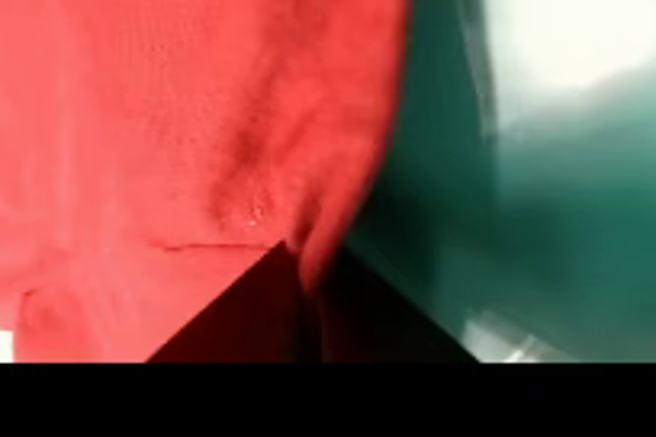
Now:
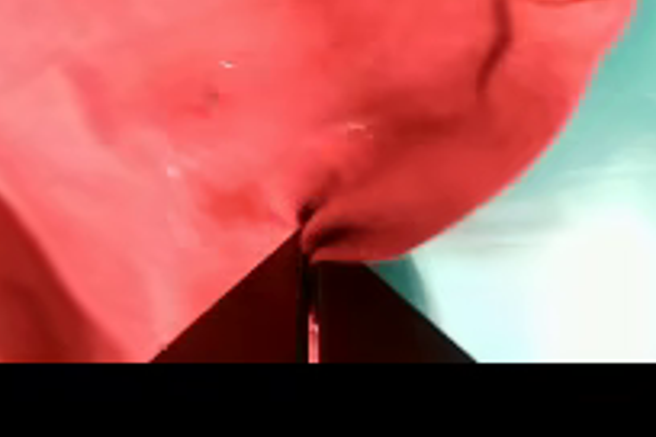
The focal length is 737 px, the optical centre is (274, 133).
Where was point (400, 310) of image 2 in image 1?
on the gripper
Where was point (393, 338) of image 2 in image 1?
on the gripper
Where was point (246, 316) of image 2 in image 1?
on the gripper
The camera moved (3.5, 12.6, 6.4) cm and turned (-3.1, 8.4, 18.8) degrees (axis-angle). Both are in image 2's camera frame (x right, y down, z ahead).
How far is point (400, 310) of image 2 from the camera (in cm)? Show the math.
Match in image 1: it moves with the camera, so can't triangulate
Depth ≈ 12.3 cm
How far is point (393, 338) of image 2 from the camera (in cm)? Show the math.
Match in image 1: it moves with the camera, so can't triangulate
Depth ≈ 11.2 cm
